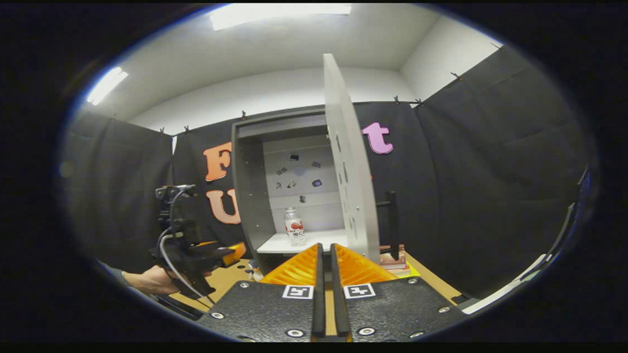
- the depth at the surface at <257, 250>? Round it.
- Approximately 66 cm
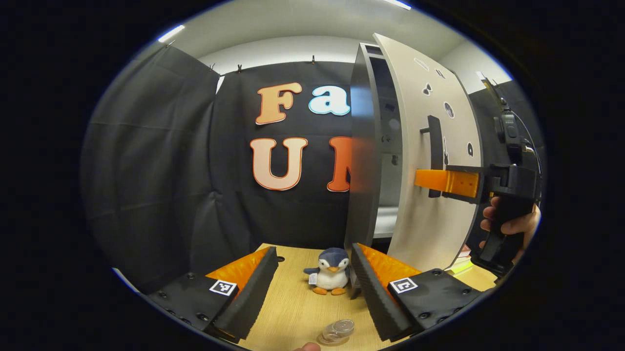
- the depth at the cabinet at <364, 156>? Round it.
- Approximately 41 cm
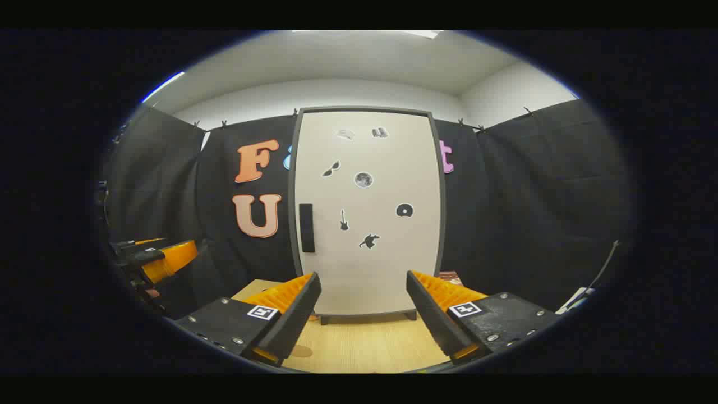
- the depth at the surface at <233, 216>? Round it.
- Approximately 88 cm
